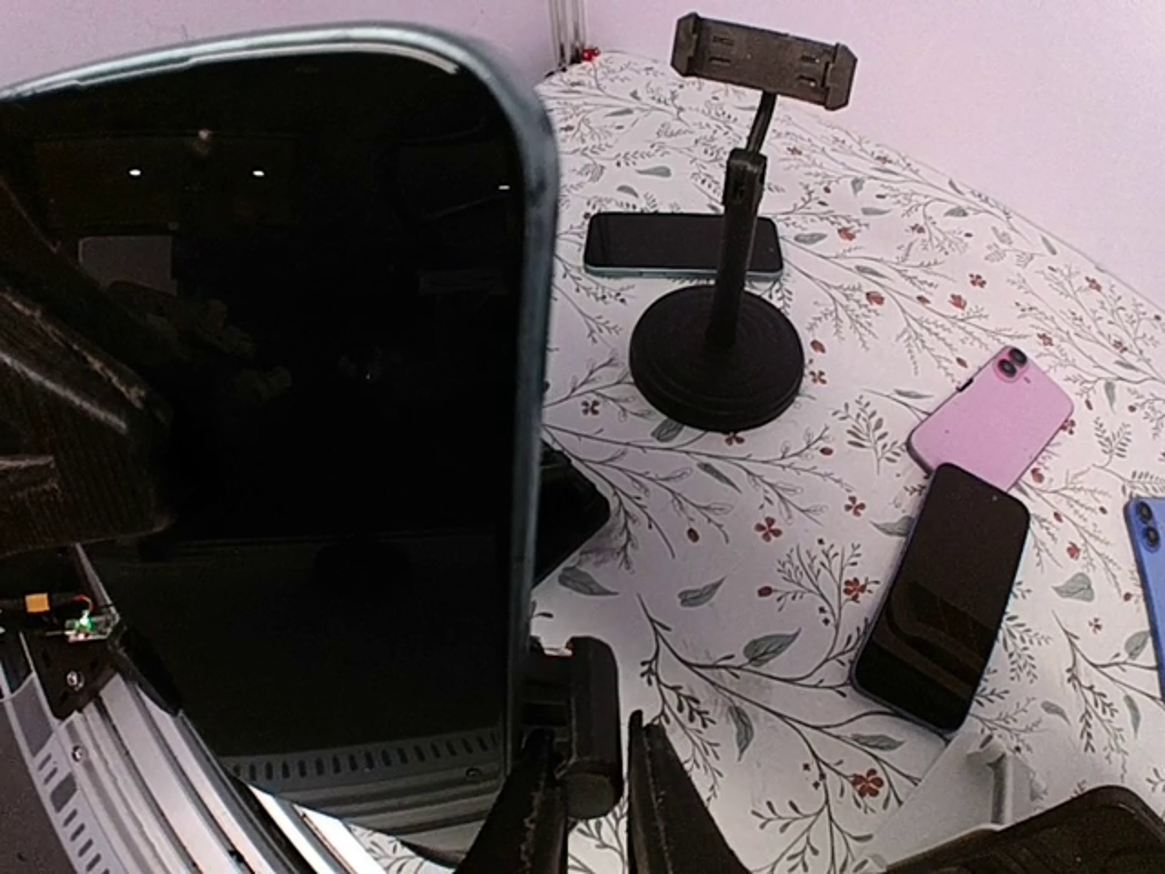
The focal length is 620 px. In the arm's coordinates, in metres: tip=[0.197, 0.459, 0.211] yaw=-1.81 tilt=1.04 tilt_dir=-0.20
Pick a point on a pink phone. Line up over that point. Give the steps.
Pink phone: at (1005, 414)
Spot straight below the gripper: (622, 785)
Error right in the image ~ 0.265 m
Error up in the image ~ 0.191 m
Image right, in the arm's axes = (cos(yaw), sin(yaw)) = (cos(-1.81), sin(-1.81)) = (-0.237, -0.972)
Image up, in the arm's axes = (-sin(yaw), cos(yaw)) = (0.972, -0.237)
Move = error right * image right + error up * image up = 0.265 * (-0.237, -0.972) + 0.191 * (0.972, -0.237) = (0.123, -0.303) m
Goal = tip + move = (0.197, 0.459) + (0.123, -0.303) = (0.320, 0.156) m
Length of the move = sqrt(0.123**2 + (-0.303)**2) = 0.327 m
Lined up before moving (within 0.02 m)? 0.327 >= 0.02, so no
